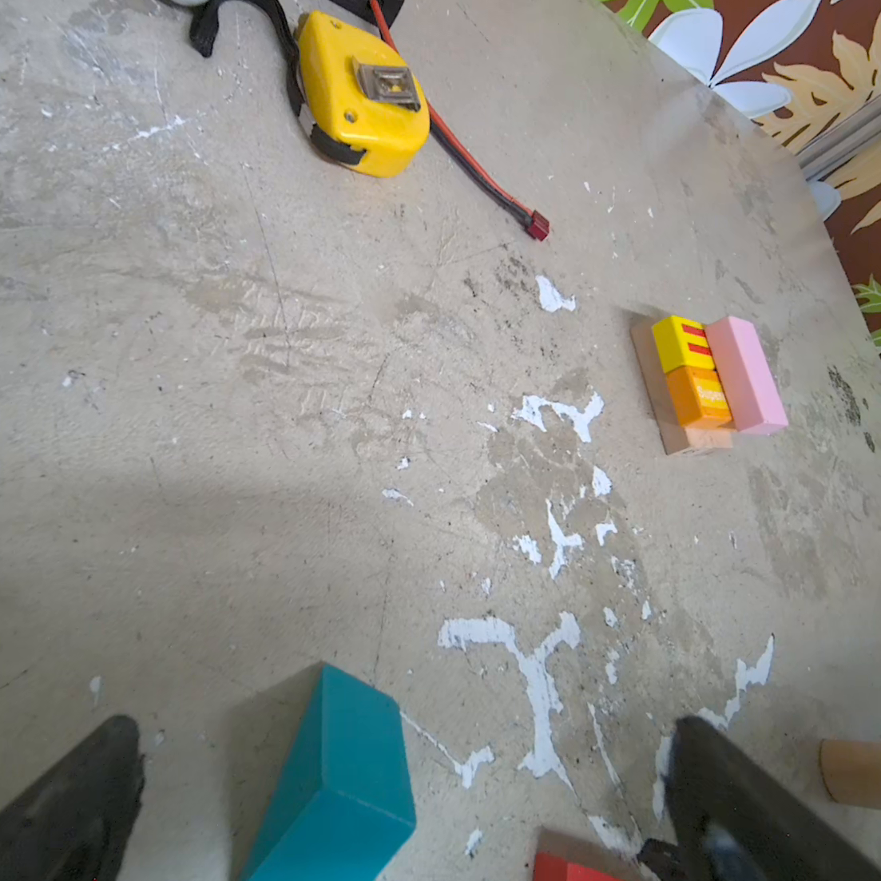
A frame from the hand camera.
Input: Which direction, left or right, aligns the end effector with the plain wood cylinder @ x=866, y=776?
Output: right
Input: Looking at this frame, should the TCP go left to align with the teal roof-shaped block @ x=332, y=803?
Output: yes
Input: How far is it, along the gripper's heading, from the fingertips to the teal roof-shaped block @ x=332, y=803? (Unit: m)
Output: 0.017
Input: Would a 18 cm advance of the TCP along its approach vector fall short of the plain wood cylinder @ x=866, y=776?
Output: no
